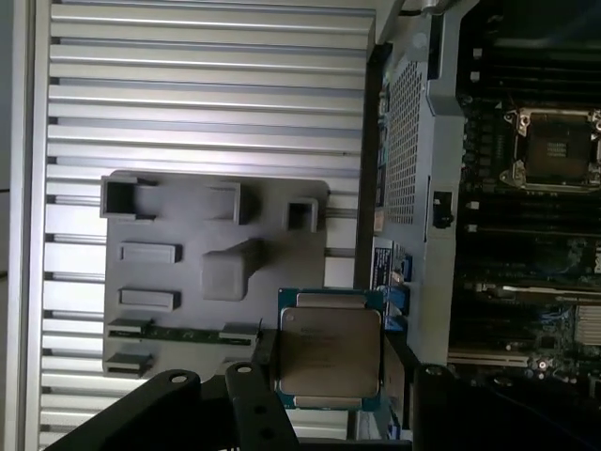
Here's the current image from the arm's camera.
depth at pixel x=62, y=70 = 37.0 centimetres
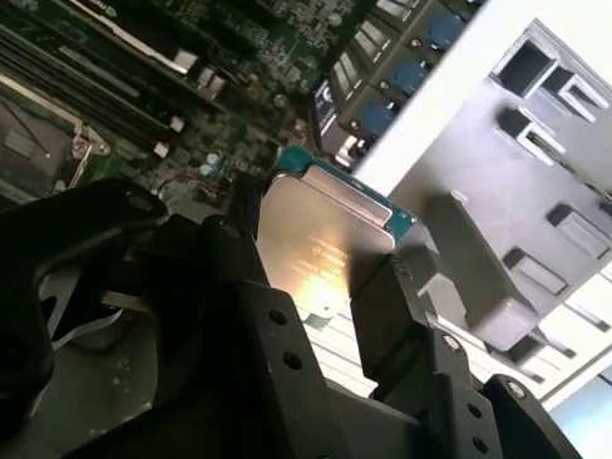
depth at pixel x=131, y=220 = 9.9 centimetres
